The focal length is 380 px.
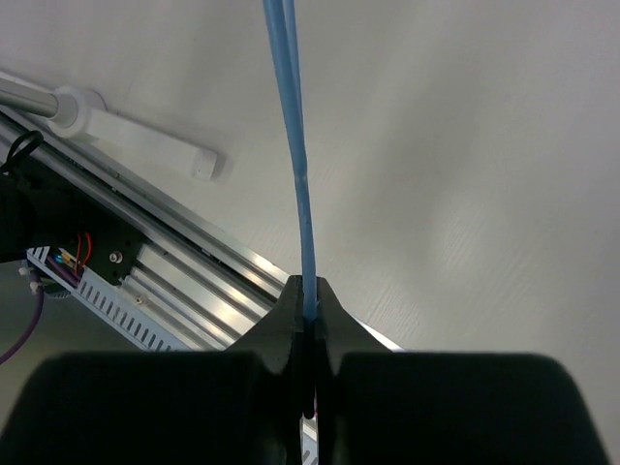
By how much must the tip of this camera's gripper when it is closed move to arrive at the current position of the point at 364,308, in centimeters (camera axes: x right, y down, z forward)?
(4.9, 4.8, 20.6)

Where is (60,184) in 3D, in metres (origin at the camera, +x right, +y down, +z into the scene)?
(-0.292, -0.060, 0.433)

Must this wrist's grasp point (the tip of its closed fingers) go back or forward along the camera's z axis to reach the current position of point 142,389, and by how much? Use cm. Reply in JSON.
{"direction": "back", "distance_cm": 11.7}

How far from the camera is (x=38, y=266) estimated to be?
46.4cm

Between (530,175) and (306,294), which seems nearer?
(306,294)

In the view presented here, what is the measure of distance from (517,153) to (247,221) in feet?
0.823

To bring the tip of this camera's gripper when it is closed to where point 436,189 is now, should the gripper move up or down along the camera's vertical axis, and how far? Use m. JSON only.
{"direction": "up", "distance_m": 0.061}

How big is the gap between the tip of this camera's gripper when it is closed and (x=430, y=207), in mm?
215

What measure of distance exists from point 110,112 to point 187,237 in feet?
0.541

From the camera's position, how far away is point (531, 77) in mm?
304

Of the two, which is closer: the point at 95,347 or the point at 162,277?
the point at 162,277

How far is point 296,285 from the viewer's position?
13.5 centimetres

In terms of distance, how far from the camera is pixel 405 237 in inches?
13.40

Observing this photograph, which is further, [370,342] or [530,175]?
[530,175]

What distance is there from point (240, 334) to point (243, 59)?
0.907 ft

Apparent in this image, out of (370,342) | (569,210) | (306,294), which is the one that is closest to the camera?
(370,342)

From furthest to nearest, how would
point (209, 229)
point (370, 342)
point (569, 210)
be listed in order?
point (209, 229) → point (569, 210) → point (370, 342)

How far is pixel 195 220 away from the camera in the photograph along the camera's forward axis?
401mm

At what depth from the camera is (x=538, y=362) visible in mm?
34

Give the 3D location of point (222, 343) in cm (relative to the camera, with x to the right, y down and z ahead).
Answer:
(-9.7, 11.2, 39.9)

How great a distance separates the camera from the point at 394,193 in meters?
0.340

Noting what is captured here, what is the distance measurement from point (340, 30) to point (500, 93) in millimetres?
151

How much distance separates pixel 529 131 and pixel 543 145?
0.016m

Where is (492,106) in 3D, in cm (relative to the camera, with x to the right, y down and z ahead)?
(14.9, -10.9, 31.3)

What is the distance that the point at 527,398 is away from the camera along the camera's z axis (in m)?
0.032

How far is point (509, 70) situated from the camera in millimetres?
308

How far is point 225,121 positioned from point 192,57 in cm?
7.7
